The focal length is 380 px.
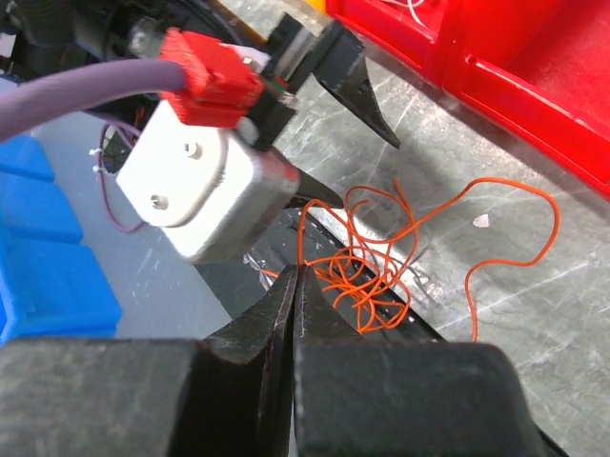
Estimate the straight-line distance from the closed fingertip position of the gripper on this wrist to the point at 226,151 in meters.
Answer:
0.064

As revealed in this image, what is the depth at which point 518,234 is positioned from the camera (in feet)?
0.727

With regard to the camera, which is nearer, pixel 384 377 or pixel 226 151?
pixel 384 377

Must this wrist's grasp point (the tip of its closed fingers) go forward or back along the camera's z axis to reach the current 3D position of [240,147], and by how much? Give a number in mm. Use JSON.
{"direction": "back", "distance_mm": 49}

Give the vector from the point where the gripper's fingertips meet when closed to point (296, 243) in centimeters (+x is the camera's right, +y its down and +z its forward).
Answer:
(-0.8, -0.5, 15.7)

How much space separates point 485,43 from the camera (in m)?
0.202

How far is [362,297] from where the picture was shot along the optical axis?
0.880ft

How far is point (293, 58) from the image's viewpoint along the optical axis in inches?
5.96

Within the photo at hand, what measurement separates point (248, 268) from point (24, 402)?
30.4 centimetres

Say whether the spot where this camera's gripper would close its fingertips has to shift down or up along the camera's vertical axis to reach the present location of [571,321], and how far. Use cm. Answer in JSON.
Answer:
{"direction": "down", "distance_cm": 3.3}

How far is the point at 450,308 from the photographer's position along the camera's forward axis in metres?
0.237

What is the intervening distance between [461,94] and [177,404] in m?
0.229

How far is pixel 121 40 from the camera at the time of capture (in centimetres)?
16.1

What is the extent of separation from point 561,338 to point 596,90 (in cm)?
13.9

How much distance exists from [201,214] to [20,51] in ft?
1.112

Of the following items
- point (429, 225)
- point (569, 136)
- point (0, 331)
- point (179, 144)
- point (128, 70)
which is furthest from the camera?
point (0, 331)

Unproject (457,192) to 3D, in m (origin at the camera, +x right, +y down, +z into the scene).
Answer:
(0.094, -0.022, 0.244)

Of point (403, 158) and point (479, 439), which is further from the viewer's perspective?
point (403, 158)

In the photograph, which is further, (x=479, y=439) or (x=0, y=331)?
(x=0, y=331)

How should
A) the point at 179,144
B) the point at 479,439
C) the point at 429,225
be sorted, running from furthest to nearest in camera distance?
the point at 429,225 → the point at 179,144 → the point at 479,439

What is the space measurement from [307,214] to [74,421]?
281 millimetres

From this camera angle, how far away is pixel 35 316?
35.2cm

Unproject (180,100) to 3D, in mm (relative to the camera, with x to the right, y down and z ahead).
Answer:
(-34, -32, 95)

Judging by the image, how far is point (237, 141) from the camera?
0.331 ft

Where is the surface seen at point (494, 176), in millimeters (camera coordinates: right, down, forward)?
(113, -31, 233)

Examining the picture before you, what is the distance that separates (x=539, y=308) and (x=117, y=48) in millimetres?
253

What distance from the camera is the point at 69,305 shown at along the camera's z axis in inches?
15.38
